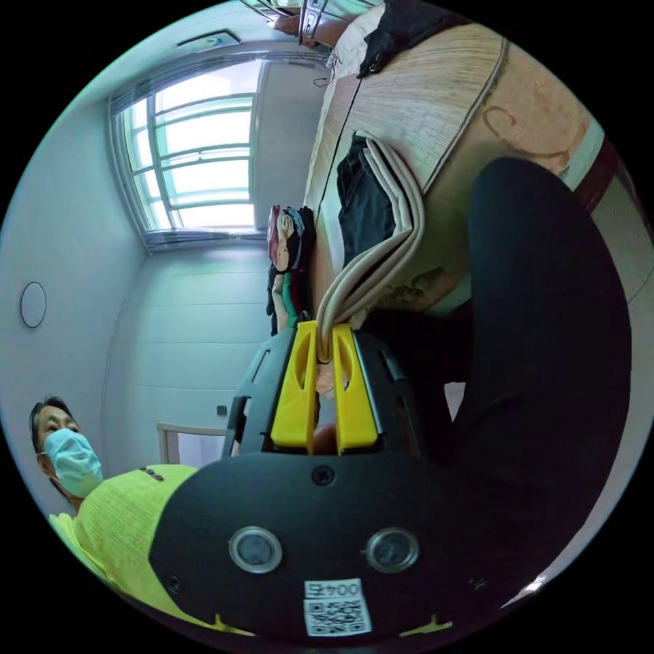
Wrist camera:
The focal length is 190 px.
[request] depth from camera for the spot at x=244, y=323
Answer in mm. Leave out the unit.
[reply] 2299
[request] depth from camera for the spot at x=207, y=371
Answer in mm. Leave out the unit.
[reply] 1979
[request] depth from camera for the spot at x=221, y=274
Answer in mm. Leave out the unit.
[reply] 2455
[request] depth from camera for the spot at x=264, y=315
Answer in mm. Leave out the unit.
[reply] 2394
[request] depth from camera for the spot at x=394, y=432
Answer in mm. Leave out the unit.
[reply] 61
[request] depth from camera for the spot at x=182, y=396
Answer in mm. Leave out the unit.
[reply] 1795
